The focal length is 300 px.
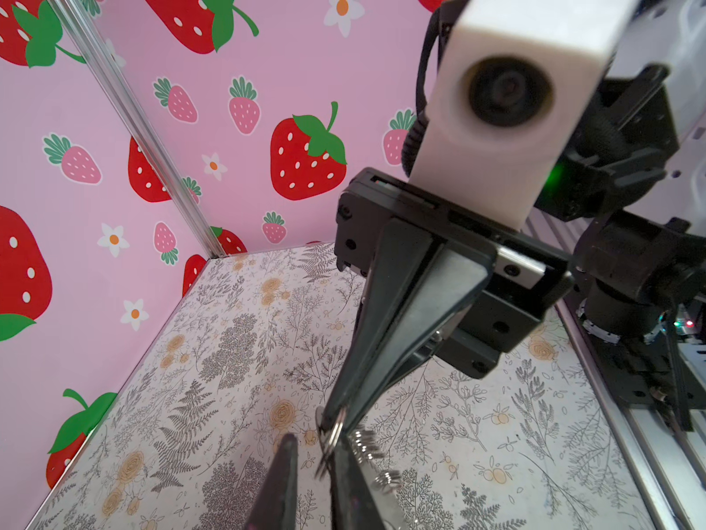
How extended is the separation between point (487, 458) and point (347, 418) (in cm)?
30.4

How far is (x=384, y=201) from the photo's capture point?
13.6 cm

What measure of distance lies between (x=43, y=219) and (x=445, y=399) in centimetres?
67.0

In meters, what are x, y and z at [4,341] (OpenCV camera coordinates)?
(-0.513, 0.103, 0.367)

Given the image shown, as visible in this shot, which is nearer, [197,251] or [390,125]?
[390,125]

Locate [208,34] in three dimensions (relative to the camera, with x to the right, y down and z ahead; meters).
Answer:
(-0.257, -0.380, 0.511)

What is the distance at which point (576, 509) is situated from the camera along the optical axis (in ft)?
0.942

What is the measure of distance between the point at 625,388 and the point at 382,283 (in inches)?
14.66

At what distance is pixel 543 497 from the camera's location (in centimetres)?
29.7

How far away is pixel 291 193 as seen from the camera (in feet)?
2.265

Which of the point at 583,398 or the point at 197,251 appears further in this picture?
the point at 197,251

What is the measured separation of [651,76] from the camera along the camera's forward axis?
19.7cm

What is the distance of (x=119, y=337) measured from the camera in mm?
533

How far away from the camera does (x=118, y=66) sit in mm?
554

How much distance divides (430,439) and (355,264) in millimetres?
272

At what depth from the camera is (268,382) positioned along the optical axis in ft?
1.464

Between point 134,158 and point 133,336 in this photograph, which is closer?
point 133,336
